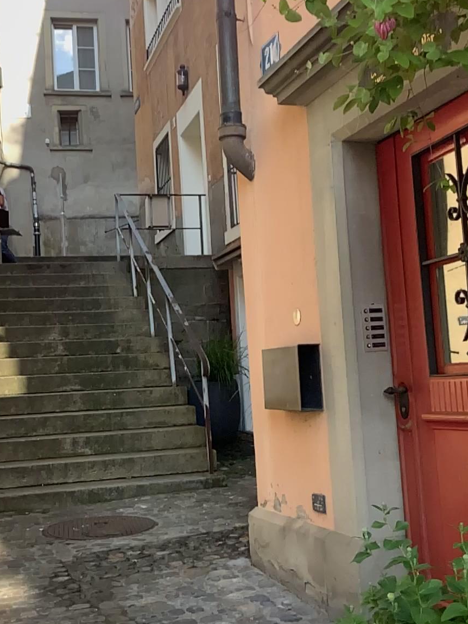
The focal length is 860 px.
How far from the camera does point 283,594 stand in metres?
3.85

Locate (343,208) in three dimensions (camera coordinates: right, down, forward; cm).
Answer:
(45, -42, 354)

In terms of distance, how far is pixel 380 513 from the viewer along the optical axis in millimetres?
2244

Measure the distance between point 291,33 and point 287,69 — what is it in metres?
0.35

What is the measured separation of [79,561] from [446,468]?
2218 millimetres

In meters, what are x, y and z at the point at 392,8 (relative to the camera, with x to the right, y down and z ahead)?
(0.33, -0.63, 1.81)

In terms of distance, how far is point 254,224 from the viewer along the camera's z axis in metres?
4.22

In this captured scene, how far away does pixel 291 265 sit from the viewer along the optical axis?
13.7 ft

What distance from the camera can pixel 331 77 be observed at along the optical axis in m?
3.38

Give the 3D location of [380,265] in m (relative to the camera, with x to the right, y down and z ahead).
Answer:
(0.59, -0.19, 3.52)

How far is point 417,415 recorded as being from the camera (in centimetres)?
339

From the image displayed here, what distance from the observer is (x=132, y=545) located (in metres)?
4.82

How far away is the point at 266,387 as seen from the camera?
13.4ft

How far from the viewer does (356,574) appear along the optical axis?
10.7 feet
